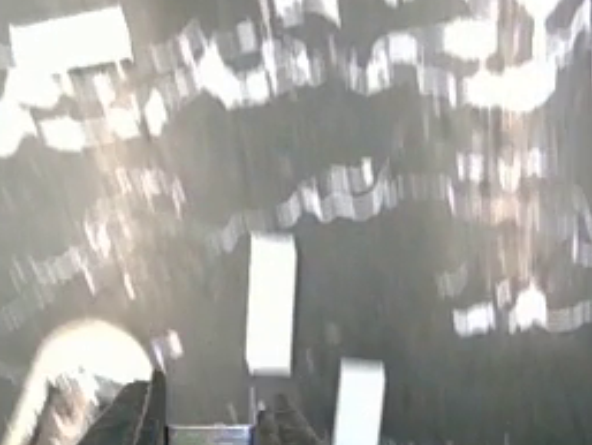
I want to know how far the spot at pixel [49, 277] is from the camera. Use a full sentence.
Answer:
The estimated depth of the spot at pixel [49, 277] from the camera is 29.0 cm.
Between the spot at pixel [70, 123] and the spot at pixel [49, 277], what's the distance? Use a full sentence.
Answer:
Taking depth into account, the spot at pixel [70, 123] and the spot at pixel [49, 277] are 4.6 cm apart.
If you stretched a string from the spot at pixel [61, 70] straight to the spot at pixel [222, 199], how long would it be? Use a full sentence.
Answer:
Between the spot at pixel [61, 70] and the spot at pixel [222, 199], the distance is 6.1 cm.
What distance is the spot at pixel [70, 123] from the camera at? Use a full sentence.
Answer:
The z-distance from the camera to the spot at pixel [70, 123] is 29.2 cm.
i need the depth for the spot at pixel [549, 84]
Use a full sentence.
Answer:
Looking through the camera, the spot at pixel [549, 84] is about 29.3 cm away.
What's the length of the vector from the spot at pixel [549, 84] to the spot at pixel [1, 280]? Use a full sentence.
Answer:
distance from the spot at pixel [549, 84] to the spot at pixel [1, 280] is roughly 16.9 cm
